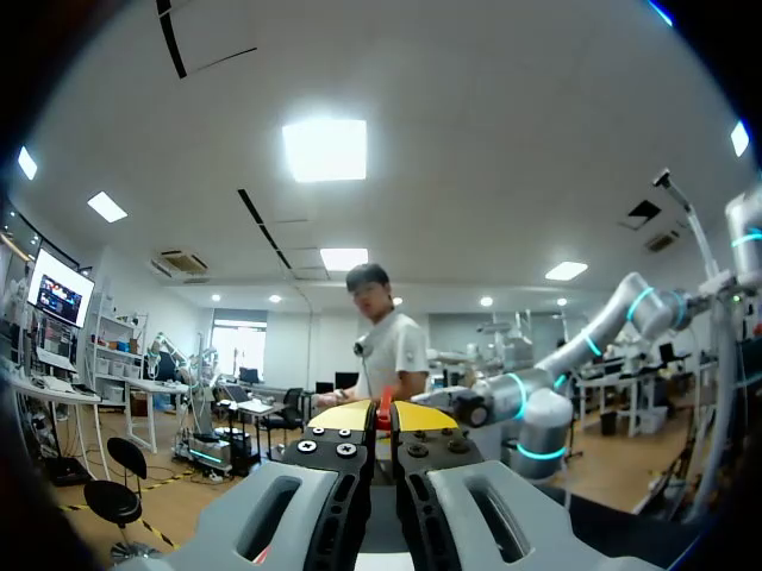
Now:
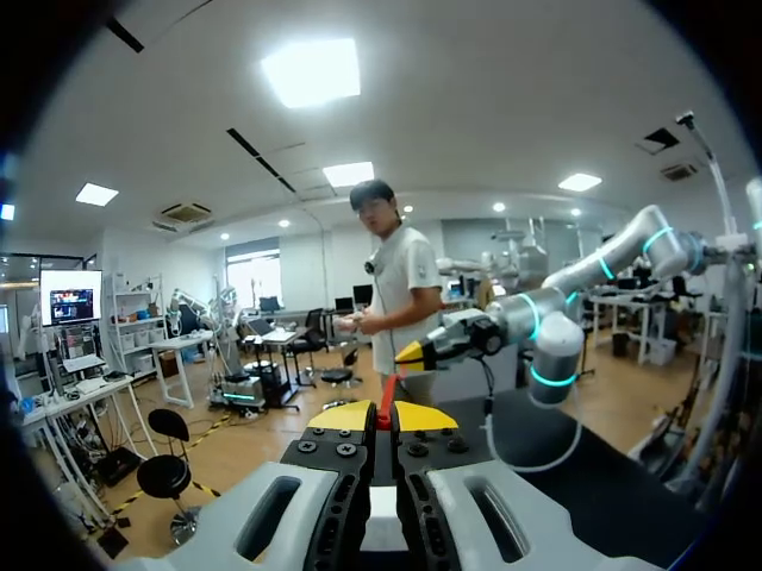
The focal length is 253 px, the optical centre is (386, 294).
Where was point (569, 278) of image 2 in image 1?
[556, 362]
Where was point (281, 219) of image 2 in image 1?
[273, 293]
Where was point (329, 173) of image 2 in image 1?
[325, 255]
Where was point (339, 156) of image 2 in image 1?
[338, 238]
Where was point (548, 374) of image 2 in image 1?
[536, 448]
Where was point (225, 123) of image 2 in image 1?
[237, 182]
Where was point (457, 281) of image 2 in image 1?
[441, 375]
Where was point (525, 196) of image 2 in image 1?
[512, 289]
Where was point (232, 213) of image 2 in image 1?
[227, 276]
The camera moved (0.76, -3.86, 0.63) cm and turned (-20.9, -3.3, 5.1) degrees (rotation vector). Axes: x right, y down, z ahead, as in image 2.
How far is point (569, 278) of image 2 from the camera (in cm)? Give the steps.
Match in image 1: (556, 362)
Lens distortion: too large to triangulate
Estimated depth ≈ 62.1 cm
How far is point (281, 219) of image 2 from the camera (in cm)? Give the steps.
Match in image 1: (273, 293)
Lens distortion: too large to triangulate
Estimated depth ≈ 414.8 cm
